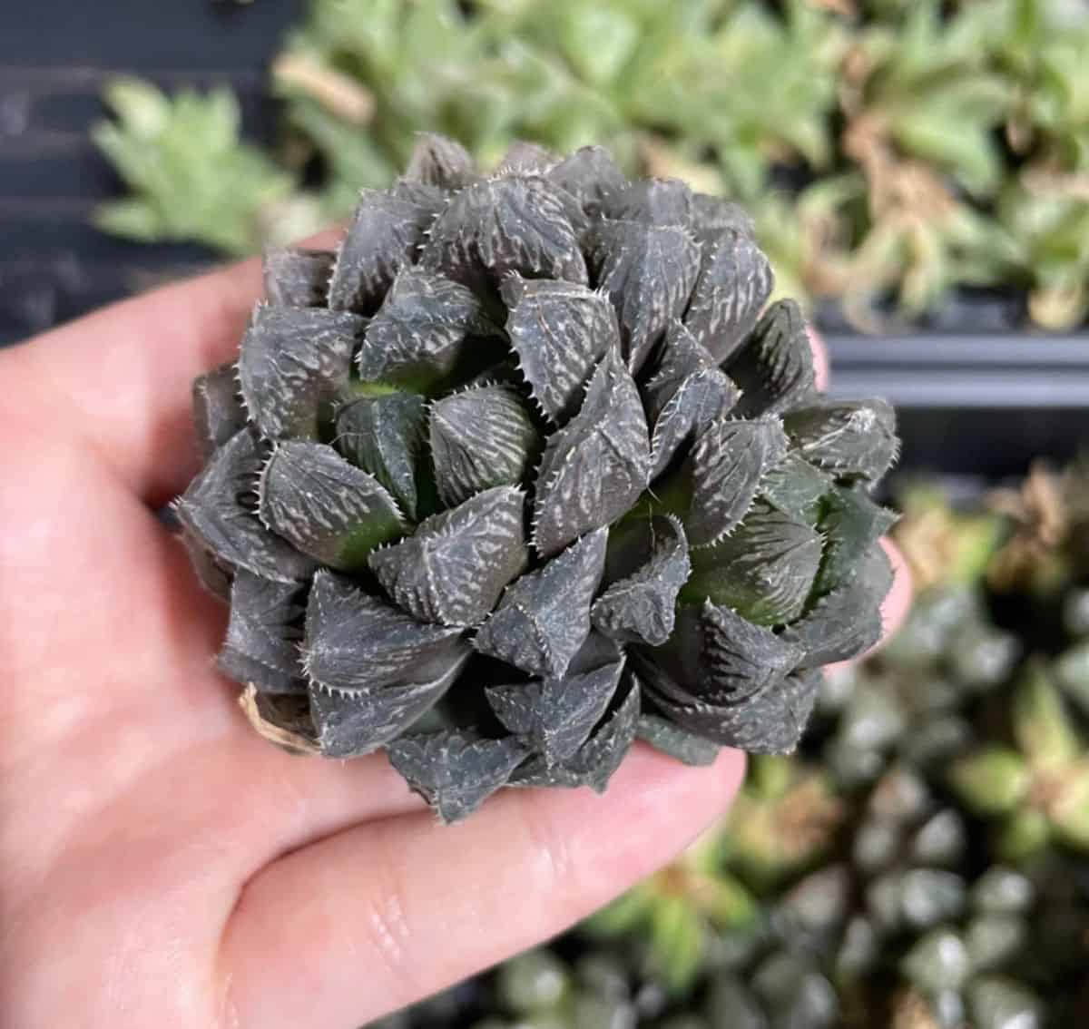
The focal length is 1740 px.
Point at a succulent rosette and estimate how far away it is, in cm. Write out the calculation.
Location: (534, 484)
Edge pixels: (208, 462), (888, 516)
Size in pixels = √((888 − 208)² + (516 − 462)²) = 682 px
Real size ≈ 7.2 cm
Distance = focal length × real size ÷ size in pixels = 1740 × 7.2 ÷ 682 = 18.4 cm
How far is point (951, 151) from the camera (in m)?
0.304
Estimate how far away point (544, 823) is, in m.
0.209
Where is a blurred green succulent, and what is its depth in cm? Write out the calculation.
Location: (191, 172)
Edge pixels: (102, 122), (293, 233)
Size in pixels = √((293 − 102)² + (233 − 122)²) = 221 px
Real size ≈ 4.1 cm
Distance = focal length × real size ÷ size in pixels = 1740 × 4.1 ÷ 221 = 32.3 cm
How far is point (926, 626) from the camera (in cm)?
29.7
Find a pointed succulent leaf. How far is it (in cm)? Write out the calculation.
Location: (593, 462)
Edge pixels: (554, 553), (630, 375)
Size in pixels = √((630 − 554)² + (553 − 375)²) = 194 px
Real size ≈ 1.9 cm
Distance = focal length × real size ÷ size in pixels = 1740 × 1.9 ÷ 194 = 17.0 cm
